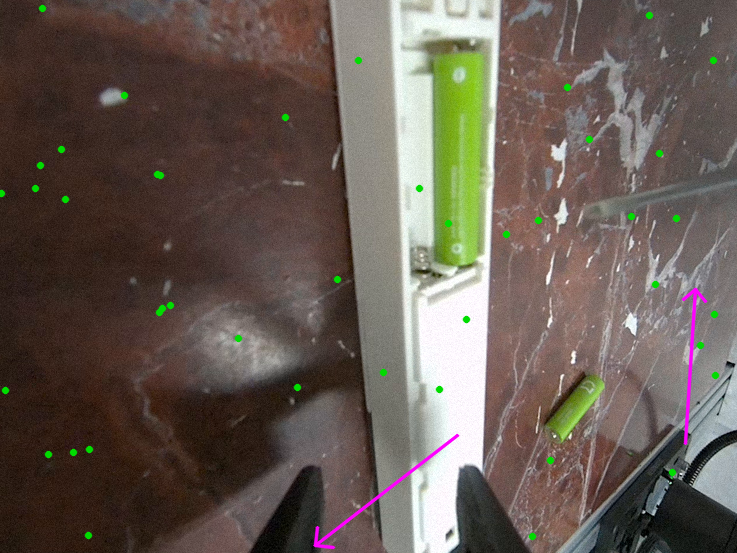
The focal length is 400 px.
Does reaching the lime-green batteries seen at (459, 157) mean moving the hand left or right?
right
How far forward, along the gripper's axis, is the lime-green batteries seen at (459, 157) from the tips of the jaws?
around 28mm
